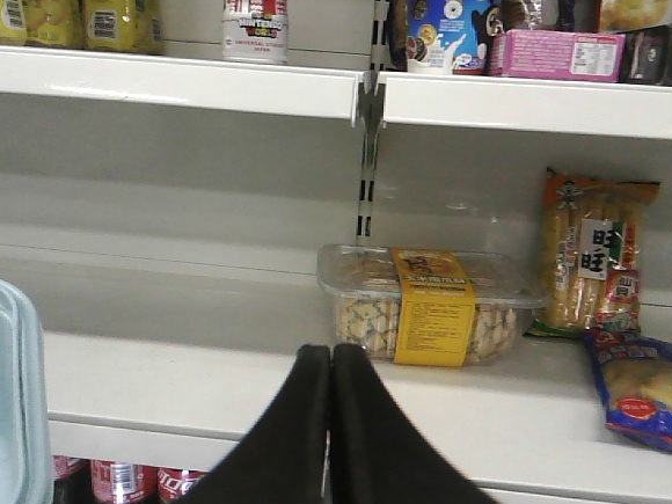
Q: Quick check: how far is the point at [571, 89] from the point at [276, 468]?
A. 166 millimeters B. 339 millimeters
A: B
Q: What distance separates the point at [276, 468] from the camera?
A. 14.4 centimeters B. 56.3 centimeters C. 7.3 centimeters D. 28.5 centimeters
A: C
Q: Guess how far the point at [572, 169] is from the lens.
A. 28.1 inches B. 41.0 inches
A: A
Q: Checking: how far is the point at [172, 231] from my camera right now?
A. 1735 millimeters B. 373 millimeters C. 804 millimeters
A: C
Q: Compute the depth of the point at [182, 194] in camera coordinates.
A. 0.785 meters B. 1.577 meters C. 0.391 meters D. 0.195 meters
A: A
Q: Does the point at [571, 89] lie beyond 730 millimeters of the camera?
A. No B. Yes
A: A
